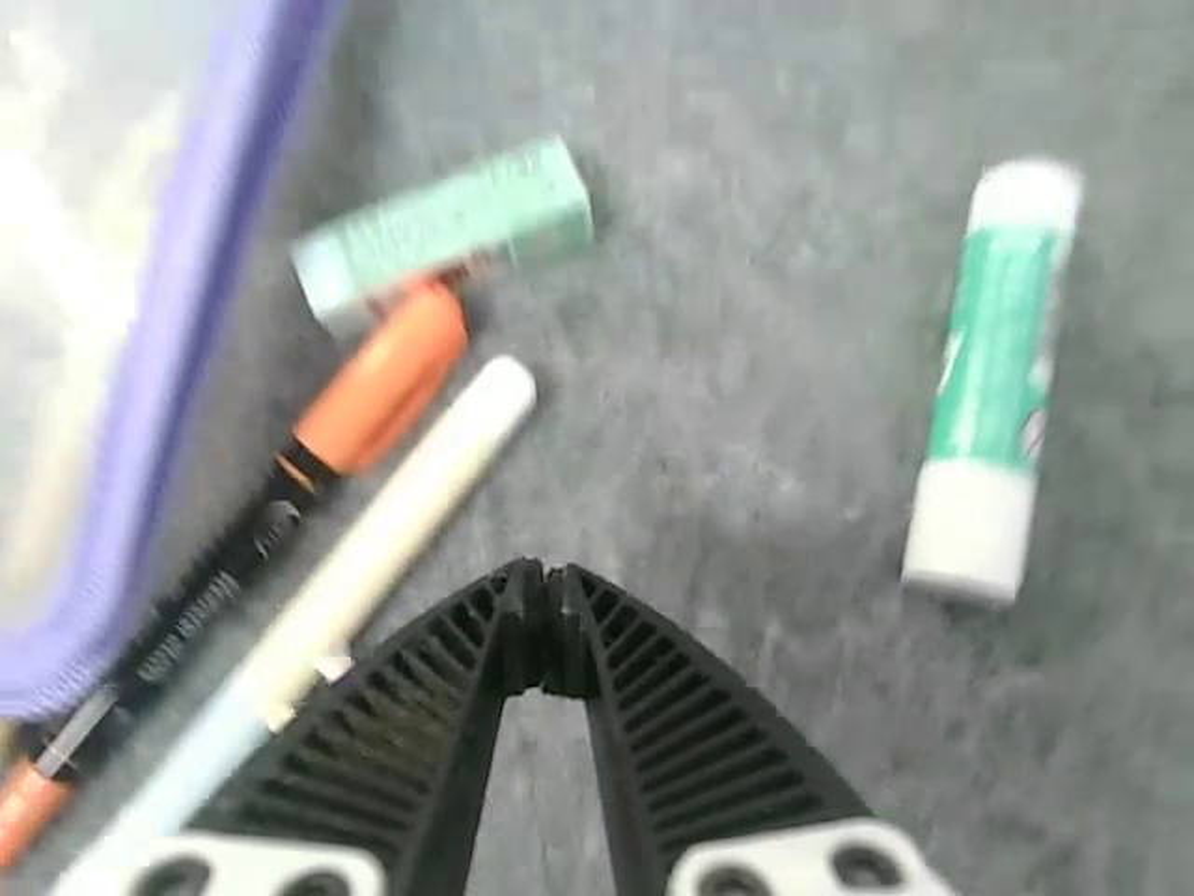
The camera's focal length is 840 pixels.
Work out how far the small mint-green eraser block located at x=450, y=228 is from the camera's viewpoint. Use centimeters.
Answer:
16.8 centimeters
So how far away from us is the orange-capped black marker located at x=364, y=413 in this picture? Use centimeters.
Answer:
16.6 centimeters
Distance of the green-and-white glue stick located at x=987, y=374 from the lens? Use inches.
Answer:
6.1 inches
